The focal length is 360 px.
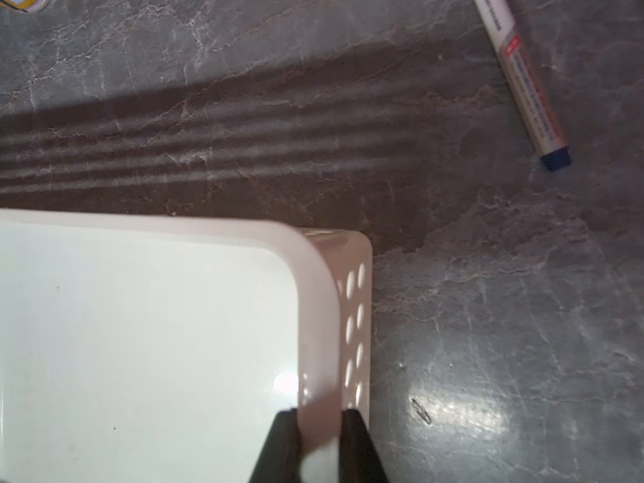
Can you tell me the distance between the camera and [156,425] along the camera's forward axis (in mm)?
235

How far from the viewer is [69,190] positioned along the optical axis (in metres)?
0.252

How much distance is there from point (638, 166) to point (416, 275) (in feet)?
0.325

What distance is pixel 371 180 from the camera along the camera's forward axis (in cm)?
18.4

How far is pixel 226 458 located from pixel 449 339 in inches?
5.74

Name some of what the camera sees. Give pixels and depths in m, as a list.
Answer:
- pen [512,40]: 0.149 m

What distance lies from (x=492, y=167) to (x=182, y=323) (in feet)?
0.621

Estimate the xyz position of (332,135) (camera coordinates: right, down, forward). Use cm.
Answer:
(0.6, -5.3, 18.8)

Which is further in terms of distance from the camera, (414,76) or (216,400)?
(216,400)

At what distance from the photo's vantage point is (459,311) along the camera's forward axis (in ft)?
0.576

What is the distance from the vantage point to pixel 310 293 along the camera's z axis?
86 millimetres

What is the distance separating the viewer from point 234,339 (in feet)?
0.684

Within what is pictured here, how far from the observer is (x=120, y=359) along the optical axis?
24.1 cm

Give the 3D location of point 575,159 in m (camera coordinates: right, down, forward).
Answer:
(0.109, -0.033, 0.155)

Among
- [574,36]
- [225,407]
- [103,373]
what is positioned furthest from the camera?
[103,373]

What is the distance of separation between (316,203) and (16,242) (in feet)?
0.781

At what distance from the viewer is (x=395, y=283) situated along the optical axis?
0.184m

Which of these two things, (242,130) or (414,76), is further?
(242,130)
